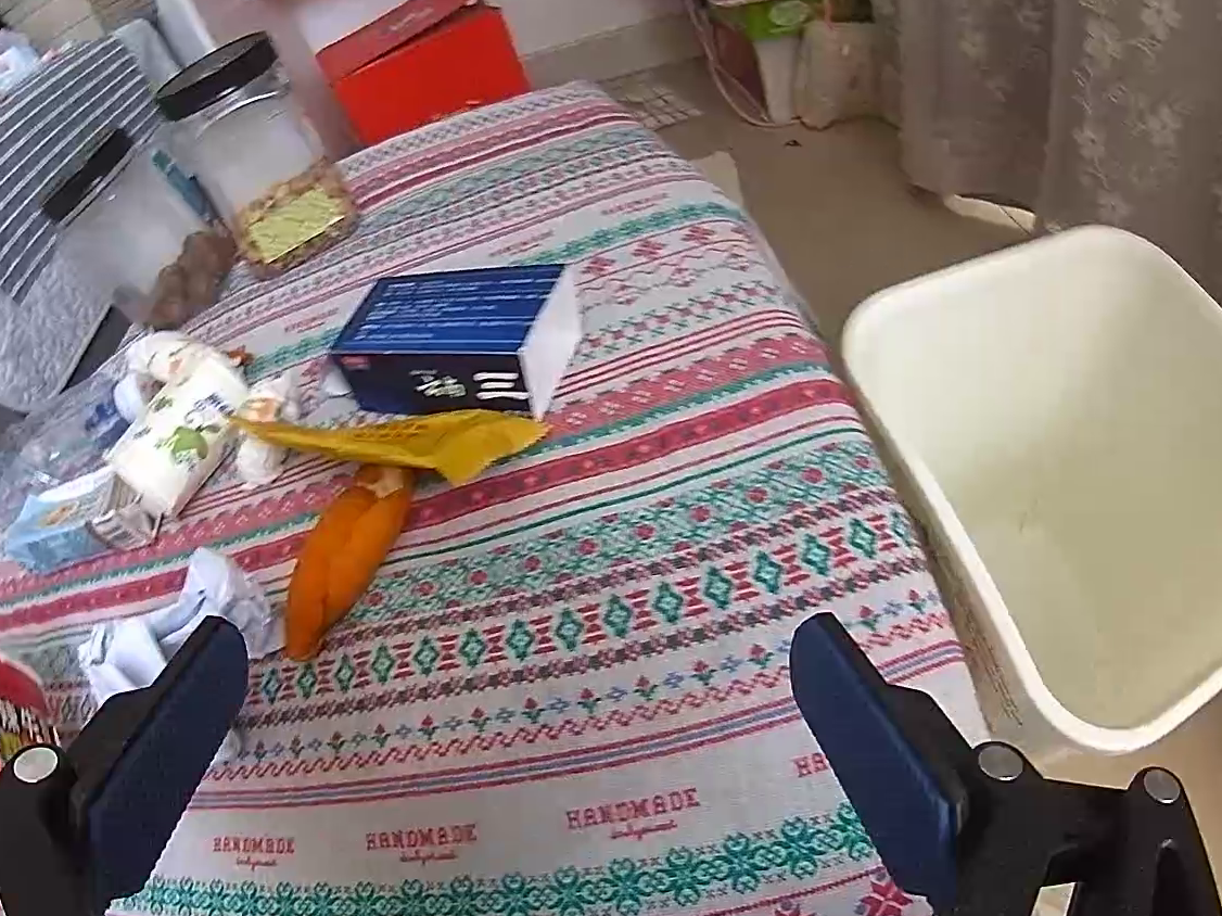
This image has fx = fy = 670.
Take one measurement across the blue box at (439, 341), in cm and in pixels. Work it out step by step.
Actual size ~ 11.6 cm
Edge pixels: (334, 341), (576, 341)
Size in pixels = 576 - 334 = 242 px
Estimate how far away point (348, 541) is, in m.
0.263
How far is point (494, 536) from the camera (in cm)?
26.3
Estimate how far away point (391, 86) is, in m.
0.810
